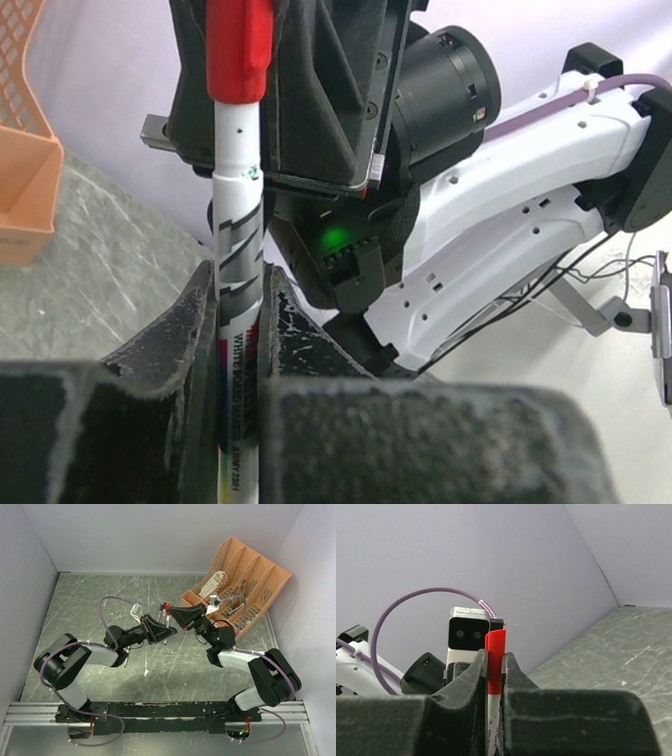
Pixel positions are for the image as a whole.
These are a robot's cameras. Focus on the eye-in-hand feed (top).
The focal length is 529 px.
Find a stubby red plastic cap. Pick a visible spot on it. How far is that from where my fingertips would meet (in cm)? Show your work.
Where the fingertips would meet: at (249, 275), depth: about 14.9 cm
Stubby red plastic cap: at (243, 4), depth: about 8.6 cm
Forward = object depth - fingertip depth = 8.6 - 14.9 = -6.3 cm
Right of the fingertips: about 0.2 cm
Down from the fingertips: about -5.2 cm
Straight-line distance = sqrt(forward^2 + right^2 + down^2) = sqrt((-6.3)^2 + 0.2^2 + (-5.2)^2) = 8.2 cm
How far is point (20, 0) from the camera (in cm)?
51.0
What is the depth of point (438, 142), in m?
0.262
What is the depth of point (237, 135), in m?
0.097
